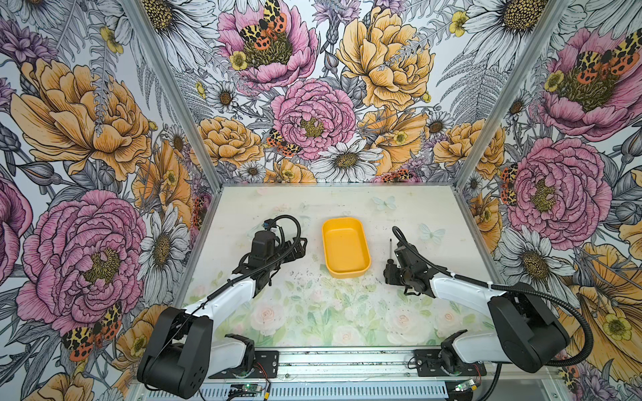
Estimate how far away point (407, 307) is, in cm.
86.8
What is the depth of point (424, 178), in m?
1.27
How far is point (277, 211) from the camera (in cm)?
113.7
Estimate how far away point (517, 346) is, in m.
0.44
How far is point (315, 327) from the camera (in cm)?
82.5
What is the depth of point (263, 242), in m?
0.67
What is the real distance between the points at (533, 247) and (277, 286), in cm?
87.8
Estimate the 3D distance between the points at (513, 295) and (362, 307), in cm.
47.9
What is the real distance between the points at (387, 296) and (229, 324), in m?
0.54
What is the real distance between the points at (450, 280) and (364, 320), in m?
0.36
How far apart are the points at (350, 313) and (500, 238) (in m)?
0.66
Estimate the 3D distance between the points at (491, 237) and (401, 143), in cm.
54.1
